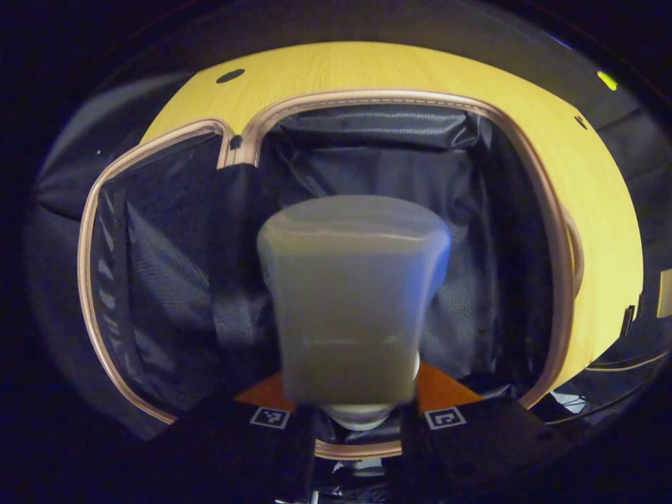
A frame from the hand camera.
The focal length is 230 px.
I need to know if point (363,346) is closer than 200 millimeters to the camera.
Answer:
yes
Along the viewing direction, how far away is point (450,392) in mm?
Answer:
69
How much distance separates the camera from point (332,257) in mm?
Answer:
73
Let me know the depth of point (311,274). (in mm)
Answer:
74
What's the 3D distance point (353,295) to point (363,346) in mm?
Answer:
20
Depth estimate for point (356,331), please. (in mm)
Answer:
71
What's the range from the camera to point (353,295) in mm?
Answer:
72
